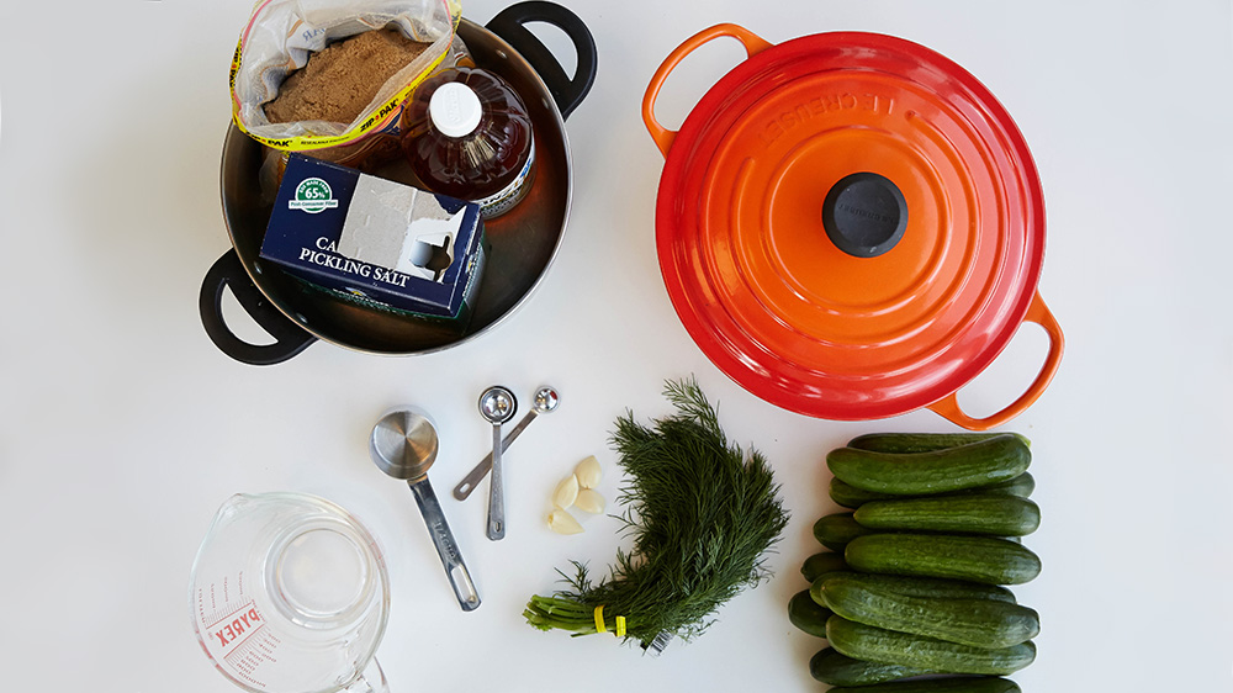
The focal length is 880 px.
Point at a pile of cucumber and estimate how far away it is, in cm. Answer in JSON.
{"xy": [924, 566], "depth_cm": 59.0}
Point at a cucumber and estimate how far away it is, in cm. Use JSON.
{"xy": [929, 614], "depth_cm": 57.9}
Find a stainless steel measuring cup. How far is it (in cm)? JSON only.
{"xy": [411, 464], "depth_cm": 62.8}
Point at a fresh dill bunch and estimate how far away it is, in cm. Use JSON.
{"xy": [676, 528], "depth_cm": 61.5}
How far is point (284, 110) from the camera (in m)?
0.55
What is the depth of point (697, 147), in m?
0.55
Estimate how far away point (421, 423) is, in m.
0.63
